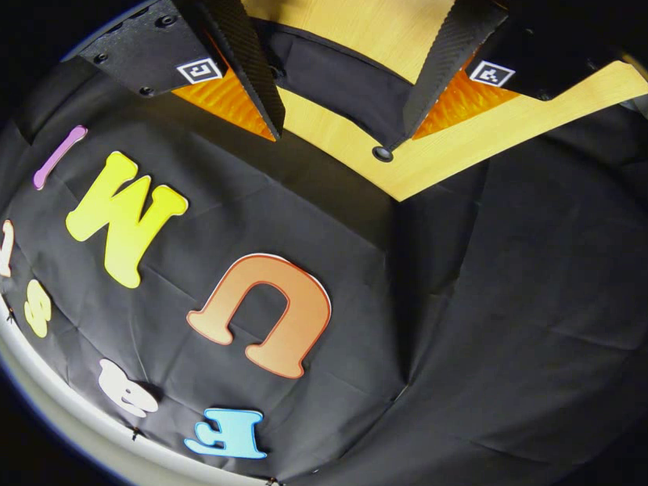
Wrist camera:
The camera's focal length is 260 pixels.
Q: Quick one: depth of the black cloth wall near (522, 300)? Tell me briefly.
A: About 0.44 m from the camera.
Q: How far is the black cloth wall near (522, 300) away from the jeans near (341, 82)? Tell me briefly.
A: Around 0.65 m.
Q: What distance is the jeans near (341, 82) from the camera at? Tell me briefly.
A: 0.35 m, roughly.
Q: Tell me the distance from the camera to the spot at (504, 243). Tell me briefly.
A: 0.55 m or so.
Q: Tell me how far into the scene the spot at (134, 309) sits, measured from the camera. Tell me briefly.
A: The depth is 0.48 m.
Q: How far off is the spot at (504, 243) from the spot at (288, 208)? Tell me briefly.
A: Estimated: 0.58 m.
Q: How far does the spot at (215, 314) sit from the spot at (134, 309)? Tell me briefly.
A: Somewhere around 0.23 m.
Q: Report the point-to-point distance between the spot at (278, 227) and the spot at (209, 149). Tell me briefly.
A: They're about 0.29 m apart.
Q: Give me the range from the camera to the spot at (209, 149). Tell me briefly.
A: The depth is 0.55 m.
